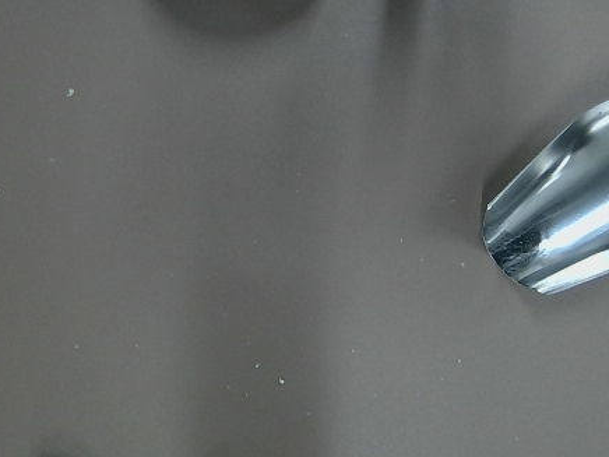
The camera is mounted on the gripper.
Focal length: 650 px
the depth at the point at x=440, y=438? Roughly 42.5 cm.
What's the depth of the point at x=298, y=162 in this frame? Roughly 44.2 cm.
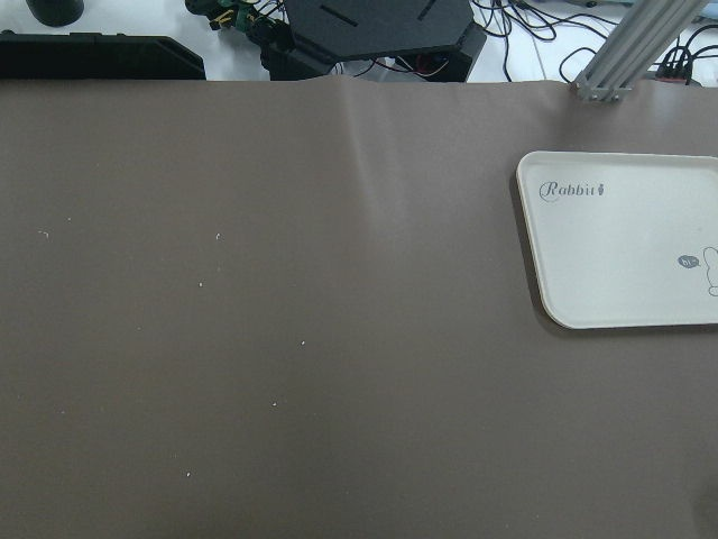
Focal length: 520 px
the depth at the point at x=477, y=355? Roughly 53.9 cm.
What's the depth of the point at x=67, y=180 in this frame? Roughly 54.1 cm.
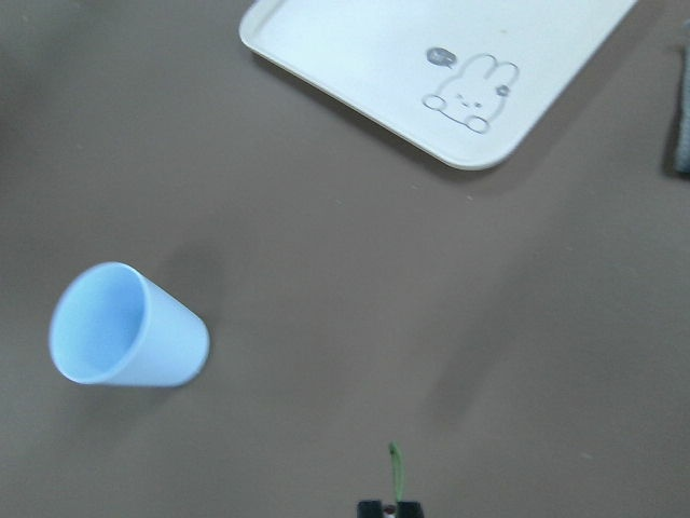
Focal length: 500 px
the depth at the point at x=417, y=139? Roughly 37.7 cm.
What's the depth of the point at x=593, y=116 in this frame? Roughly 34.6 cm.
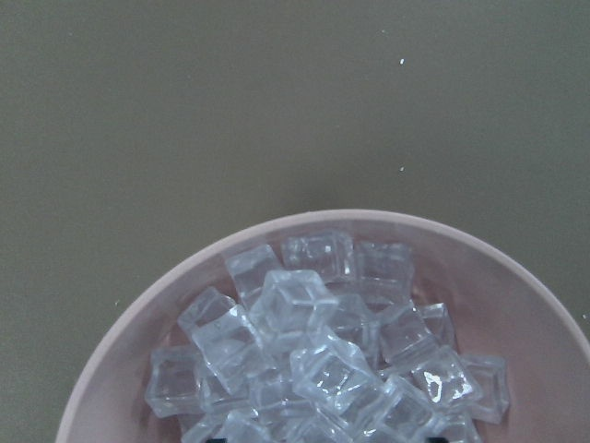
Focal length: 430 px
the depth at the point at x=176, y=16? Roughly 23.4 cm.
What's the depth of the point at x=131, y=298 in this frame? Roughly 23.5 cm.
